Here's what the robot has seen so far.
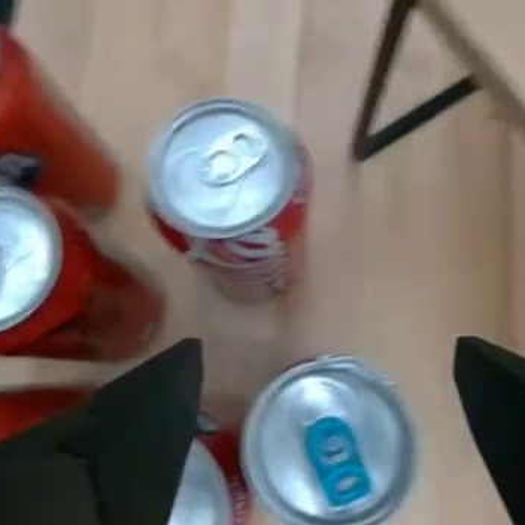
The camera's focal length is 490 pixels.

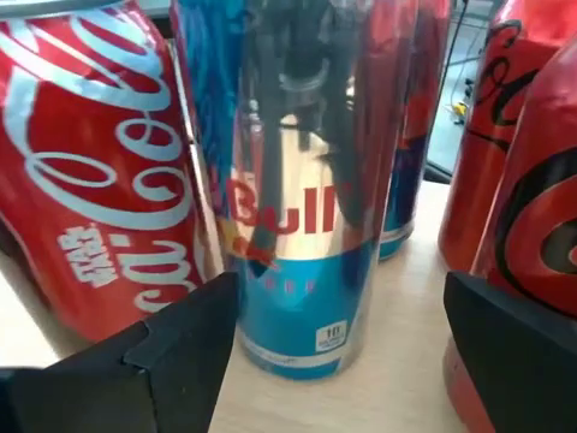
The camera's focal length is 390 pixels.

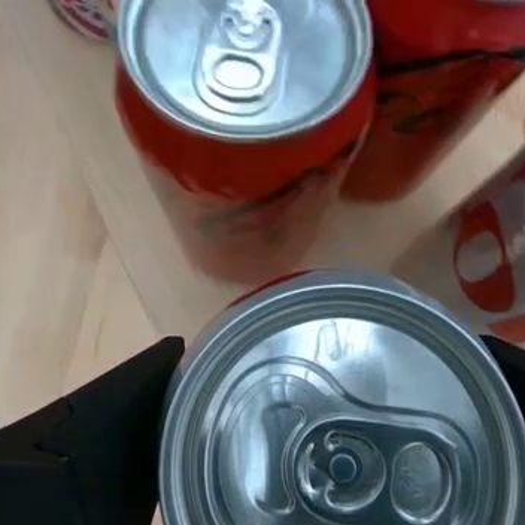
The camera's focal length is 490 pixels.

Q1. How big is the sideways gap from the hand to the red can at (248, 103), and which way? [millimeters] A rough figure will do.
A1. 20 mm left

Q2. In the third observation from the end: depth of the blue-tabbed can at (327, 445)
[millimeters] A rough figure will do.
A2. approximately 144 mm

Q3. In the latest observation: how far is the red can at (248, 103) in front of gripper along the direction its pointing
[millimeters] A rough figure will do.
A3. approximately 16 mm

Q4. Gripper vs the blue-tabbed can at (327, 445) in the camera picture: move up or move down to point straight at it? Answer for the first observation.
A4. down

